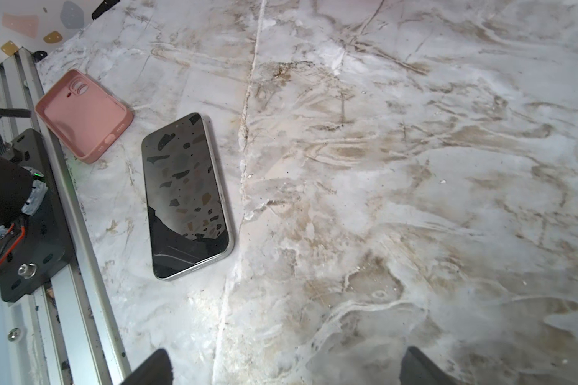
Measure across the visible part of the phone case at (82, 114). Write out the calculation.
Real span ≈ 7.8 cm
Edge pixels: (60, 138), (106, 89)
Span in the image = √((106 − 60)² + (138 − 89)²) = 67 px
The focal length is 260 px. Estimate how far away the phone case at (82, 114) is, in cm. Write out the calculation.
Depth = focal length × real span / span in the image = 260 × 7.8 / 67 = 30.3 cm
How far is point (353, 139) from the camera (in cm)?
22.1
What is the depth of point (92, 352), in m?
0.206
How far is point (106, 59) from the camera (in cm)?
35.4
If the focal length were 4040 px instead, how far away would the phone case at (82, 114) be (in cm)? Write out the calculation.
Depth = focal length × real span / span in the image = 4040 × 7.8 / 67 = 470.3 cm
